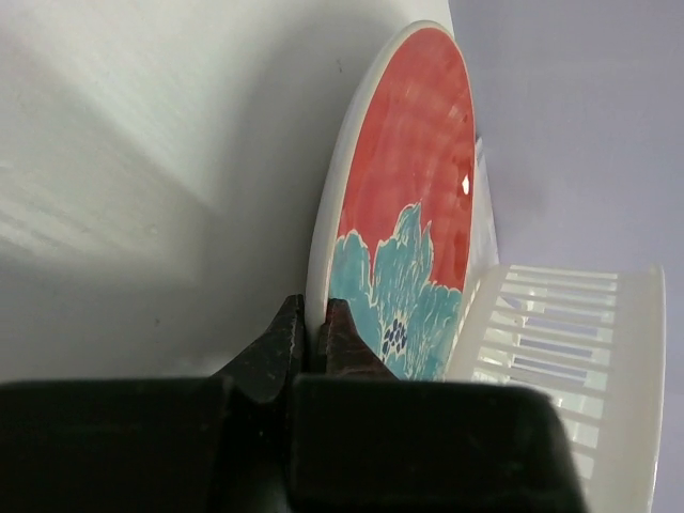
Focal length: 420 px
Of the surface at (494, 350) and the surface at (254, 197), the one with the larger depth is the surface at (494, 350).
From where the picture was taken, the surface at (288, 185) is about fifteen centimetres away.
Of the surface at (205, 169) and the surface at (648, 90), the one with the larger depth is the surface at (648, 90).
